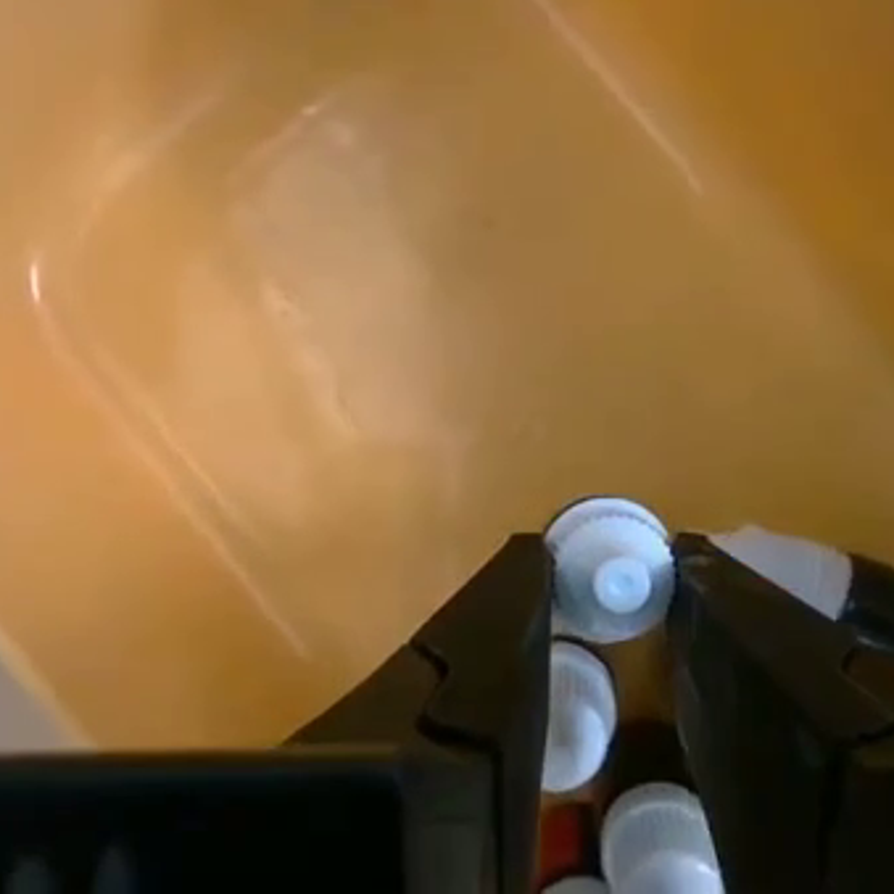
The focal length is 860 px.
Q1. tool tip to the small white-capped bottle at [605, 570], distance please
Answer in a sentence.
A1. The distance separating the small white-capped bottle at [605, 570] from the fingertips is 0.006 m.

